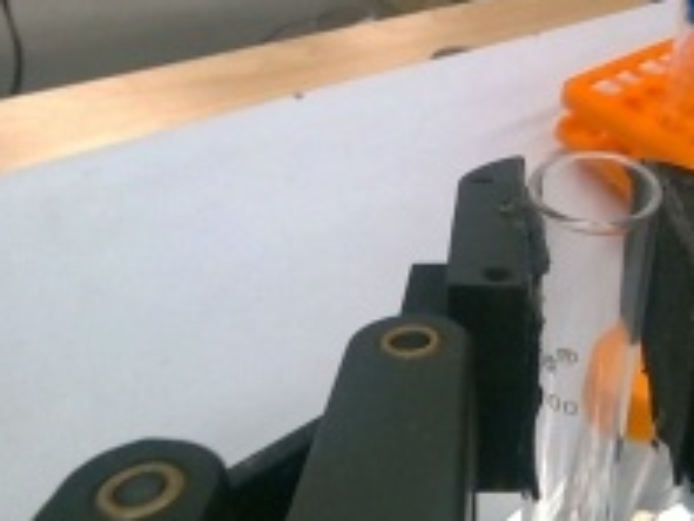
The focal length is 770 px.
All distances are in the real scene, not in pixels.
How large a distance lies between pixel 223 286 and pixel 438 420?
28.0 cm

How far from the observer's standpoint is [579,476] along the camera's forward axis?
0.10 meters

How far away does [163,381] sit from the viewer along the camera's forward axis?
11.72 inches

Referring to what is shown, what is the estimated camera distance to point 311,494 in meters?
0.06

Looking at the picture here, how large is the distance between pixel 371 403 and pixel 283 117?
0.39 metres

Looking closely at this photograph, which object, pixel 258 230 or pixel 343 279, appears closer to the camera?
pixel 343 279

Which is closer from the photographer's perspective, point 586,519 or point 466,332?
point 466,332

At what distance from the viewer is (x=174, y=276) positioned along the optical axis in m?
0.34

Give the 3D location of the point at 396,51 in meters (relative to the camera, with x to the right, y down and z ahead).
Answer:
(0.037, -0.152, 0.549)

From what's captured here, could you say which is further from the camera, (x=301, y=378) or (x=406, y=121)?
(x=406, y=121)

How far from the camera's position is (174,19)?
2.00 meters

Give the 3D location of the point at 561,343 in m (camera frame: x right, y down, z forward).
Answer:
(0.026, 0.010, 0.091)

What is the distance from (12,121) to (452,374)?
0.44 meters

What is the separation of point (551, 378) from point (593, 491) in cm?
2.2

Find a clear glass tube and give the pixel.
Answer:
[586,374]

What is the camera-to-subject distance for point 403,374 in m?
0.07

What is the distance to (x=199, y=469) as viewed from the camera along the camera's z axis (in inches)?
2.57

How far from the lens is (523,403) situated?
3.22 inches
